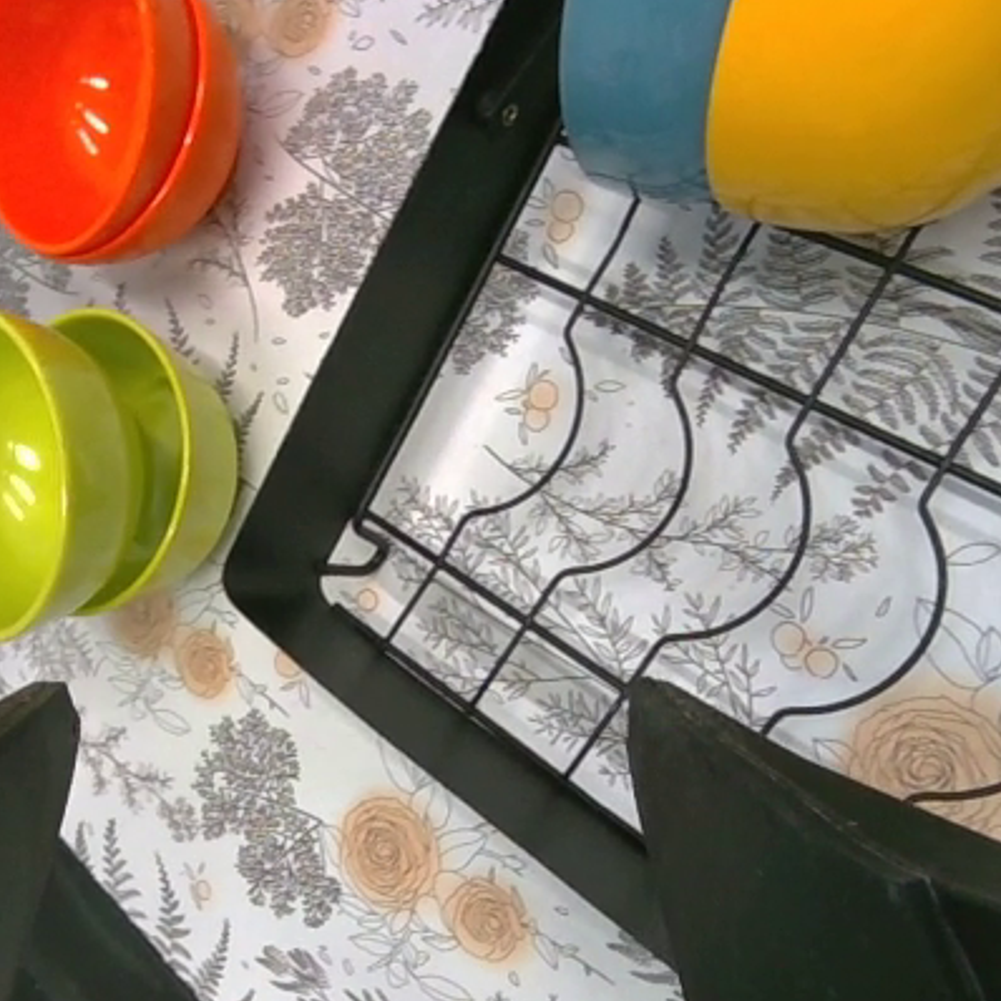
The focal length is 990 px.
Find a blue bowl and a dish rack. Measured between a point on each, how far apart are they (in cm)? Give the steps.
Blue bowl: pixel (645, 23), depth ≈ 18.8 cm
Dish rack: pixel (823, 484), depth ≈ 26.8 cm
Gap across the image ≈ 10.8 cm
Depth gap = 26.8 − 18.8 = 8.0 cm
Total distance = √(gap across the image² + depth gap²) = √(10.8² + 8.0²) = 13.4 cm
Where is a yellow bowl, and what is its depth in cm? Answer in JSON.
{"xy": [18, 521], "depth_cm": 37.0}
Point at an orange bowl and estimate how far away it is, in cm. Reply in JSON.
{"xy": [86, 44], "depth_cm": 36.7}
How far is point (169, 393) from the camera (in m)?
0.354
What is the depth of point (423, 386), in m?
0.308
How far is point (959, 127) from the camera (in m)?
0.178
